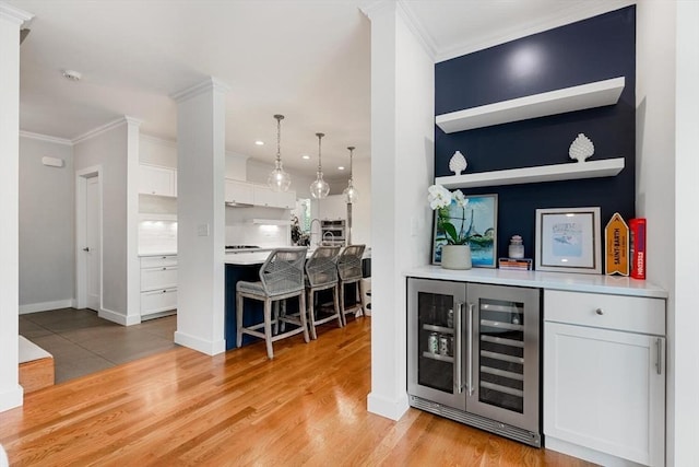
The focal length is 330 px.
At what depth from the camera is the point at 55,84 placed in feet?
10.5

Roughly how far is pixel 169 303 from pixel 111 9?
3.62m

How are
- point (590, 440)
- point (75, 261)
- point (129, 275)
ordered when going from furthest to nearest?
1. point (75, 261)
2. point (129, 275)
3. point (590, 440)

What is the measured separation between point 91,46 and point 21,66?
85cm

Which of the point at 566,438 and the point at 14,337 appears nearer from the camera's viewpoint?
the point at 566,438

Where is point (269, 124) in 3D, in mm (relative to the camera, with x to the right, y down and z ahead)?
(-1057, -1438, 4395)

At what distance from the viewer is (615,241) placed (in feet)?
6.36

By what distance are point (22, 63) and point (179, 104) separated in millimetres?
1188

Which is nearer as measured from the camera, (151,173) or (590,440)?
(590,440)

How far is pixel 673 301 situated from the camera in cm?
138

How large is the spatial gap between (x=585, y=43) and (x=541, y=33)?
280mm

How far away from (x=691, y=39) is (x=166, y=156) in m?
5.62

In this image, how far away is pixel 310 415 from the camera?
82.7 inches

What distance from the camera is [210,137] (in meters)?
3.16

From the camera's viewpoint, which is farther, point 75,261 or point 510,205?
point 75,261

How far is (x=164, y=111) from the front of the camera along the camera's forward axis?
390 centimetres

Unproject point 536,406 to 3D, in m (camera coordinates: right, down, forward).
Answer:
(0.98, 0.90, 1.74)

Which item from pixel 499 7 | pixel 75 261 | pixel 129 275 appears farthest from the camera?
pixel 75 261

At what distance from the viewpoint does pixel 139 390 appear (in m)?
2.43

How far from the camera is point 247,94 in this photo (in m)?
3.47

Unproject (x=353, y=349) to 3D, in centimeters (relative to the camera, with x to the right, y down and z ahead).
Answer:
(4, 113, 327)

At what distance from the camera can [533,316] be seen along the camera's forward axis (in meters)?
1.75

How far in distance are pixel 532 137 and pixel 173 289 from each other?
15.3 feet
